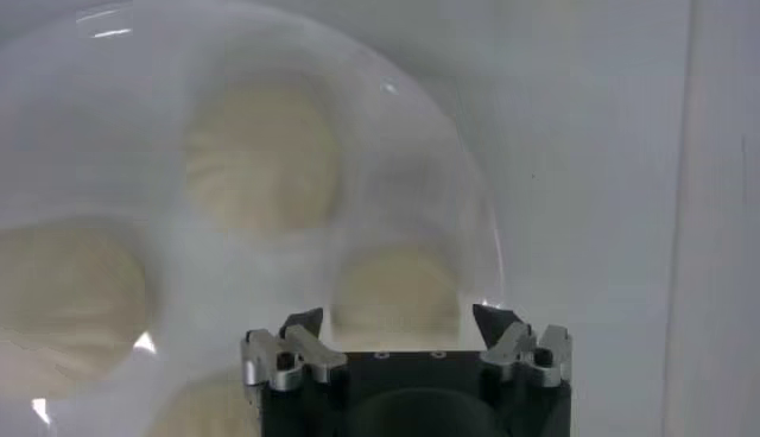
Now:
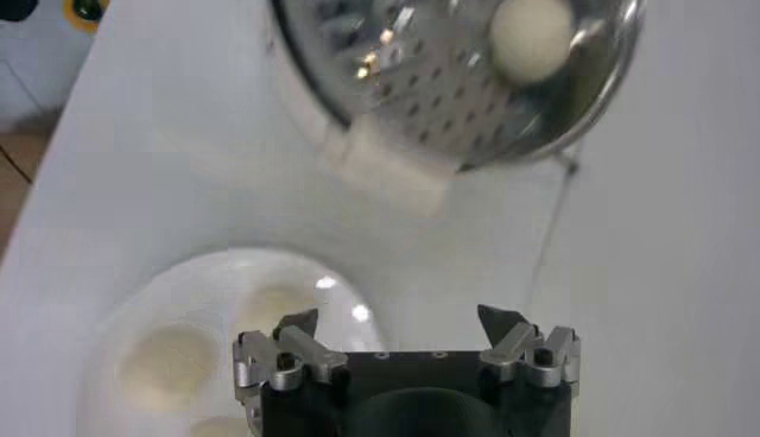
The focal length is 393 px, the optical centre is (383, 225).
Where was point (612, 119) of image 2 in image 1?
out of view
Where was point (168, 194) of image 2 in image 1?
out of view
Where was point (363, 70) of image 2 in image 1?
out of view
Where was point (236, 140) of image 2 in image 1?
out of view
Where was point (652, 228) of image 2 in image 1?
out of view
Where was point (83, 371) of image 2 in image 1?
out of view
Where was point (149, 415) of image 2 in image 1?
[65, 398]
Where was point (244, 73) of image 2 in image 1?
out of view
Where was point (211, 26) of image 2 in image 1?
out of view
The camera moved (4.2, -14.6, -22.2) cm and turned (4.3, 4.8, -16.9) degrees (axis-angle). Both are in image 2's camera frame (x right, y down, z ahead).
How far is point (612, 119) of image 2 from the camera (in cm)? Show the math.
Match in image 1: out of view, so can't triangulate
Estimated depth ≈ 57.4 cm
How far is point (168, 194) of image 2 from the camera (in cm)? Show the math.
Match in image 1: out of view, so can't triangulate
Estimated depth ≈ 39.4 cm
